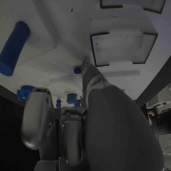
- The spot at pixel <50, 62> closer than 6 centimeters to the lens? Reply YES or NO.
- NO.
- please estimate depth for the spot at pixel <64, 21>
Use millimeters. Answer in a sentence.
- In this image, the depth of the spot at pixel <64, 21> is roughly 78 millimeters.
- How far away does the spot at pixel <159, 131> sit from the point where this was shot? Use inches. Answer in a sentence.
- The range from the camera to the spot at pixel <159, 131> is 43 inches.
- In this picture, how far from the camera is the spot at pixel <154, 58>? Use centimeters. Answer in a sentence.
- The spot at pixel <154, 58> appears at a camera distance of 10 centimeters.
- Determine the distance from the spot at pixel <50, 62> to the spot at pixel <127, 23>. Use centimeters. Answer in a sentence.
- The spot at pixel <127, 23> lies at a distance from the spot at pixel <50, 62> of about 11 centimeters.
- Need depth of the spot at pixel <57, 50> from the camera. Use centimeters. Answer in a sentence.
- Seen from the camera, the spot at pixel <57, 50> lies at a depth of 11 centimeters.
